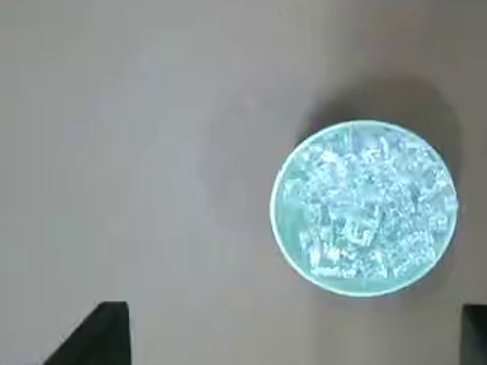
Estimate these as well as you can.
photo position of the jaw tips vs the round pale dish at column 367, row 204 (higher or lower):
lower
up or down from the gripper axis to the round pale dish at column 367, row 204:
down
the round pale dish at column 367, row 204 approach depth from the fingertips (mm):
262
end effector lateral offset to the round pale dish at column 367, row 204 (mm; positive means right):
33
